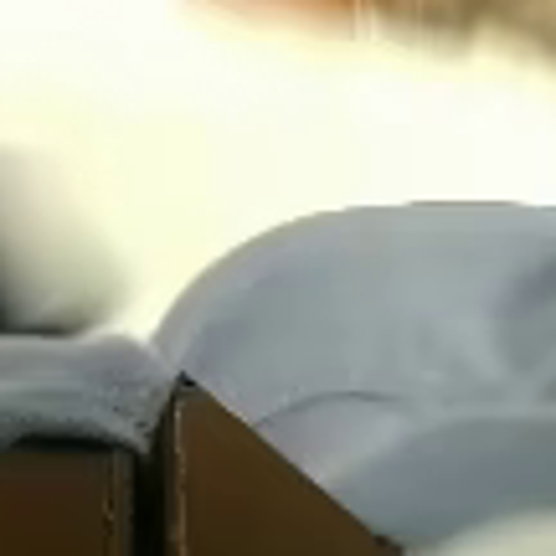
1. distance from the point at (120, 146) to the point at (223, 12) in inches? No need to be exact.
5
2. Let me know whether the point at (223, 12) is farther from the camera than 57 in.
no
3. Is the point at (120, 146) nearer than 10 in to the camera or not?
no
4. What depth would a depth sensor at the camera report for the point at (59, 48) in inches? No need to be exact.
27
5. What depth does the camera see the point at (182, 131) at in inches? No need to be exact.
29
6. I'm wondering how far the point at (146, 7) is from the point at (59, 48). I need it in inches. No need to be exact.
3
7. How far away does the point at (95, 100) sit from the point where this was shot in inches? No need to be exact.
27
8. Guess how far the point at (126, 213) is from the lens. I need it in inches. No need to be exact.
27
